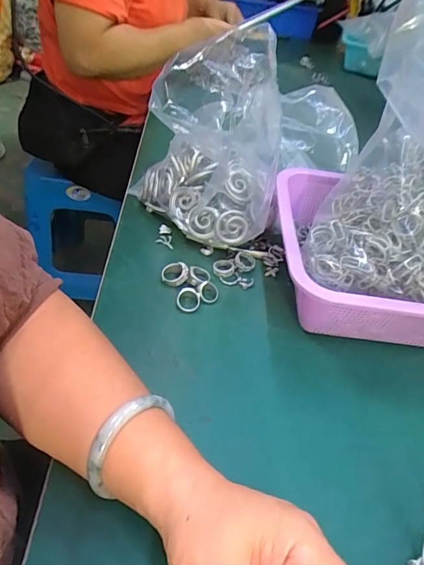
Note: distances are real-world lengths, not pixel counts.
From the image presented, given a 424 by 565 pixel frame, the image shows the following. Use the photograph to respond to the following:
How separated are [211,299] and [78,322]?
0.15 meters

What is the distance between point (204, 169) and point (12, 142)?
2.01m

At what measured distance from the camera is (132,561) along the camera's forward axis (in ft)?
0.84

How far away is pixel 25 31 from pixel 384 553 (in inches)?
101.36

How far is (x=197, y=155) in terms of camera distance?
499 millimetres

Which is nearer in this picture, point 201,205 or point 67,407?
point 67,407

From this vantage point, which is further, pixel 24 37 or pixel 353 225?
pixel 24 37

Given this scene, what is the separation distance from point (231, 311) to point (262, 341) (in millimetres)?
47

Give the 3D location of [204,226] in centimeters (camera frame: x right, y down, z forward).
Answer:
(-0.8, -6.3, 47.6)

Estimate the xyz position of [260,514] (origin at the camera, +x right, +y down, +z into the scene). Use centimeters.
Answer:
(2.4, 11.5, 20.9)

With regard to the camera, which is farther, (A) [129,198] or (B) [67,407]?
(A) [129,198]

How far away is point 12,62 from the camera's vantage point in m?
2.35

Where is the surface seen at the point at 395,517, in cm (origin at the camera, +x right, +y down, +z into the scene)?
(13.3, 17.0, 30.4)

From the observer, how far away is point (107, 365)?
292 millimetres

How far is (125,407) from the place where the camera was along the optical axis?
26.4cm

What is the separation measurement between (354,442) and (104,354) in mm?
212

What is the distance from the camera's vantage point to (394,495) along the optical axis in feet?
1.03

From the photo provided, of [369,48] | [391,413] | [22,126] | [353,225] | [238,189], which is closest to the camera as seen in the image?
[391,413]

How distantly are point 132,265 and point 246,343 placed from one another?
6.02 inches

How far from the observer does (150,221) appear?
0.52m

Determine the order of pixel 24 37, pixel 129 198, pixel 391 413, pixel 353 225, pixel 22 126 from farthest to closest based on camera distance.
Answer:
1. pixel 24 37
2. pixel 22 126
3. pixel 129 198
4. pixel 353 225
5. pixel 391 413

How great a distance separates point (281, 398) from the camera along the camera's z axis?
36.3cm

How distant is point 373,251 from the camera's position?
0.40 m
